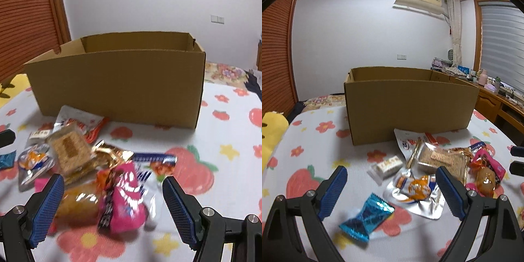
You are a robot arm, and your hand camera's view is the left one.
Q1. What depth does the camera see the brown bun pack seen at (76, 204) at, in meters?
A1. roughly 0.144 meters

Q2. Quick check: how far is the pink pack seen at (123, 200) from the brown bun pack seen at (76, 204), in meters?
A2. roughly 0.045 meters

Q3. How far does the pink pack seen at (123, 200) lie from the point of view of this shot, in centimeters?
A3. roughly 14.8 centimeters

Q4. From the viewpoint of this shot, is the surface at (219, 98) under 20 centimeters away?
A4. no

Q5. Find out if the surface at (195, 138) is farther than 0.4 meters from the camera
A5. no

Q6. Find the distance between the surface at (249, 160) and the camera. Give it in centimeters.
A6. roughly 19.7 centimeters

